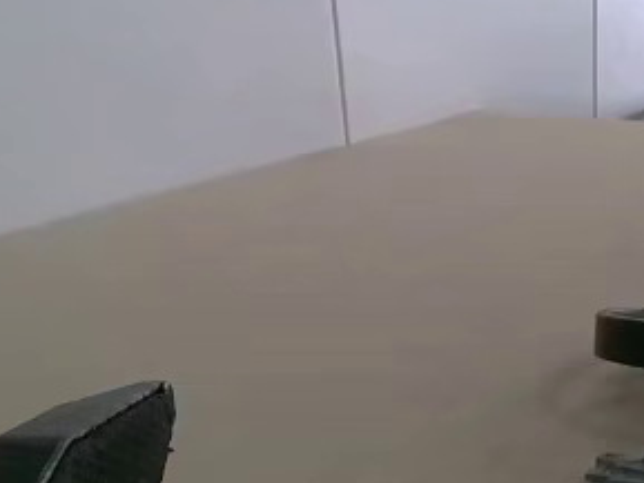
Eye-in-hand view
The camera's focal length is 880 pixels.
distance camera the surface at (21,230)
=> Its depth is about 63.9 cm.
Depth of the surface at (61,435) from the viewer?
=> Maybe 7.9 cm.
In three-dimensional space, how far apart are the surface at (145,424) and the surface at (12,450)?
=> 1.9 cm or so.
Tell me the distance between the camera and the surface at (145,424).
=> 9.5 cm or so.
